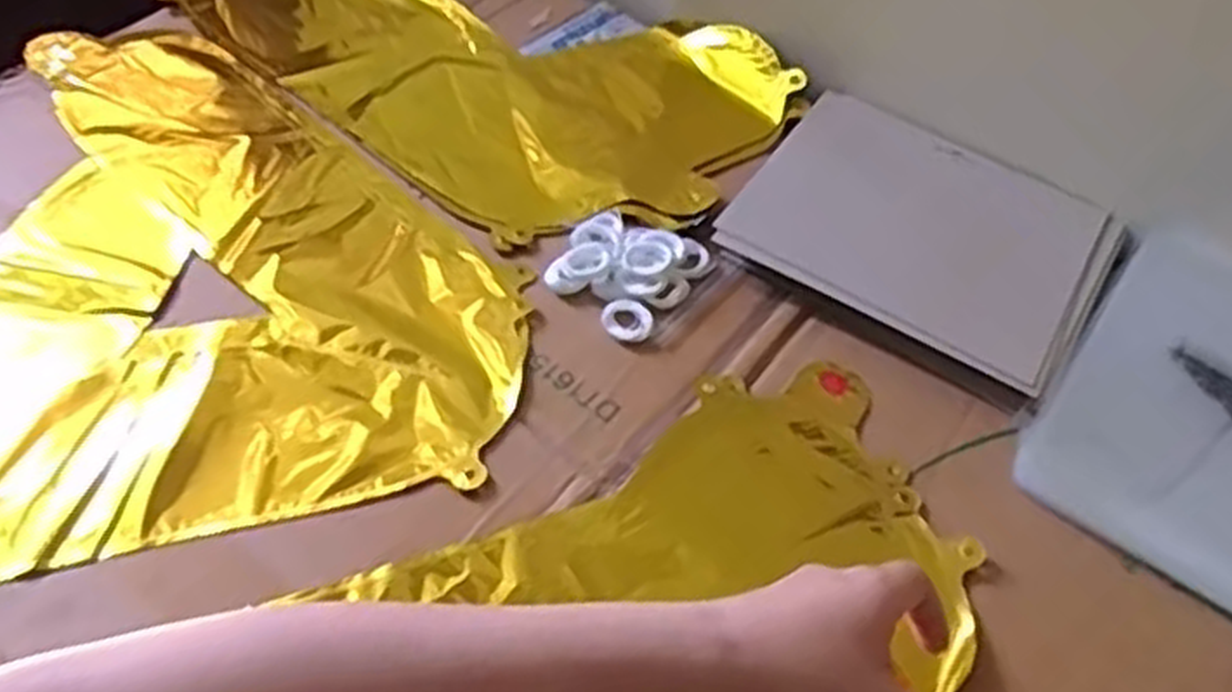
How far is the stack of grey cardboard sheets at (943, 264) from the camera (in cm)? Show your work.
Opposite edges: (766, 160), (1086, 319)
Real size ≈ 20.9 cm
Size in the image = √((1086 − 766)² + (319 − 160)²) = 357 px
Focal length ≈ 1070 px
Distance from the camera = focal length × real size / size in the image = 1070 × 20.9 / 357 = 62.6 cm
